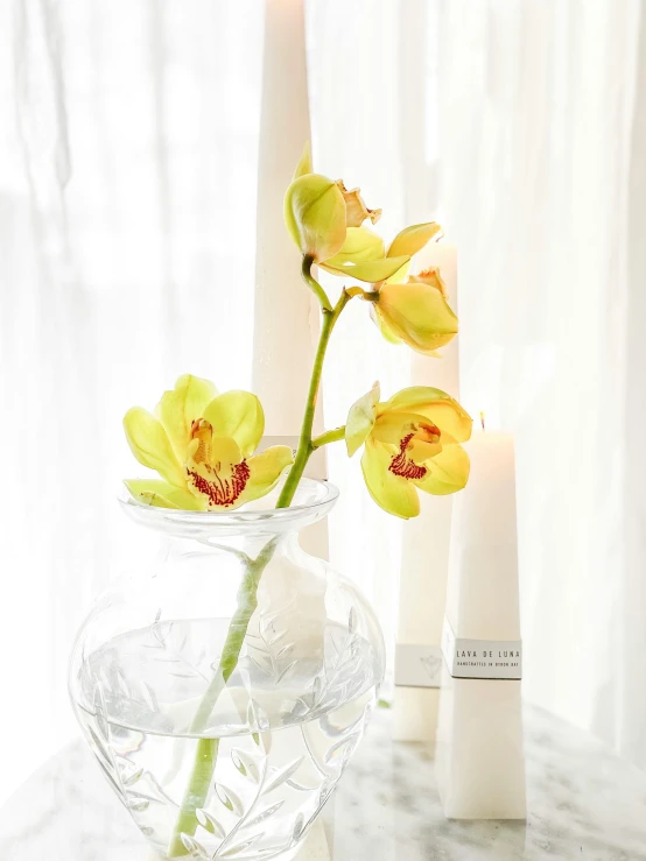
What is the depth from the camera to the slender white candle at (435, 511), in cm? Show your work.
Opposite edges: (442, 240), (413, 741)
Real size across the line of sight ~ 38.4 cm
Apparent size = sqrt((442 - 413)**2 + (741 - 240)**2) = 502 px
Focal length ~ 830 px
Depth = focal length * real size / apparent size = 830 * 38.4 / 502 = 63.5 cm
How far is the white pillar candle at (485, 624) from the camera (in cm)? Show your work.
Opposite edges: (480, 430), (480, 821)
Real size across the line of sight ~ 25.4 cm
Apparent size = 821 - 430 = 391 px
Depth = focal length * real size / apparent size = 830 * 25.4 / 391 = 53.9 cm
